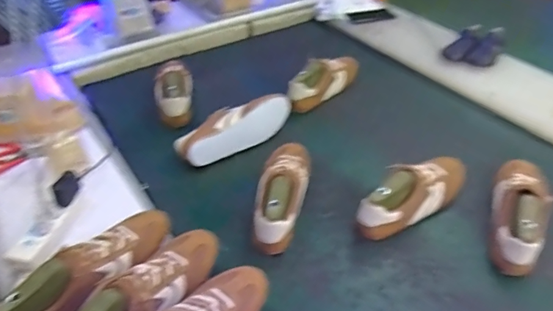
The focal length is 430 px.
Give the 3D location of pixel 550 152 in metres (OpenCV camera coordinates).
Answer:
(0.663, -0.007, 1.035)

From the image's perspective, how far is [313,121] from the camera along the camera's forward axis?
1.101 m

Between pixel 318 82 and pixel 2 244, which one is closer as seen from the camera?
pixel 2 244

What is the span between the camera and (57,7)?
146.9 cm

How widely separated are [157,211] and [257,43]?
0.841 metres

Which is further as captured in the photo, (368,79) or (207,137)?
(368,79)

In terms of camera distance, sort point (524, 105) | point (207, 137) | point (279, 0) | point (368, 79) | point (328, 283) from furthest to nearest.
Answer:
point (279, 0), point (368, 79), point (524, 105), point (207, 137), point (328, 283)

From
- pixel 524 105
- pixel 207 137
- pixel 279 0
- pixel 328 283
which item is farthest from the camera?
pixel 279 0

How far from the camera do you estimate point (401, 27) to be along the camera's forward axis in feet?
4.434

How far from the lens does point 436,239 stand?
81.1 centimetres

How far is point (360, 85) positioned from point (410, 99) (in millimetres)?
145

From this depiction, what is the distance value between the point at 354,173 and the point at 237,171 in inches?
10.57

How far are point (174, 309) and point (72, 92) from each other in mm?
852

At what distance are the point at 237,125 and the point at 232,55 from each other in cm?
44.8

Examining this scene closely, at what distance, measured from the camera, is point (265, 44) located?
1.408 meters

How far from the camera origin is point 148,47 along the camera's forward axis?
1283 millimetres

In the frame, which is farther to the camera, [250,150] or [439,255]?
[250,150]

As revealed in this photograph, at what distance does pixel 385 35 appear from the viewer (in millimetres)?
1354

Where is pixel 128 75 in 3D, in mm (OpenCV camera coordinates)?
(-445, -241, 1285)

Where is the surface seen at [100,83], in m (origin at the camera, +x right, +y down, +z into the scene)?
(-0.514, -0.209, 1.246)

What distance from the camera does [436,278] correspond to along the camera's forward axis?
74.7cm

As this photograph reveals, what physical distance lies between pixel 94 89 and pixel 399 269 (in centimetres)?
96.5

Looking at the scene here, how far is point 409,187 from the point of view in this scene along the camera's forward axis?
80.2cm
